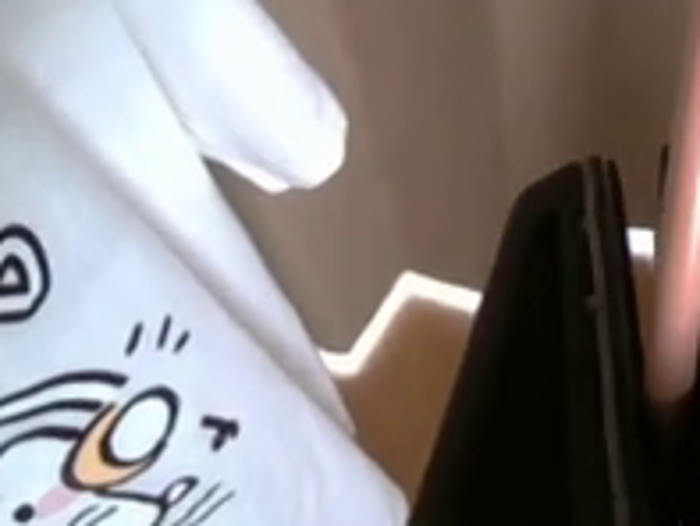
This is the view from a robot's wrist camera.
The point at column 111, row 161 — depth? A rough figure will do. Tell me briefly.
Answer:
41cm from the camera.
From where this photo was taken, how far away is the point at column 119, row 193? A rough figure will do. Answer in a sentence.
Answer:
It's roughly 41cm from the lens.
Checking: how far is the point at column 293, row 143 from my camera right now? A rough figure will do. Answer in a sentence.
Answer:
The depth is 50cm.
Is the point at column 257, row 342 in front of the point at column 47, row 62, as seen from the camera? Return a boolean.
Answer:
False
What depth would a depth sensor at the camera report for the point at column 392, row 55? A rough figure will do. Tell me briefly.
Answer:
Approximately 87cm.
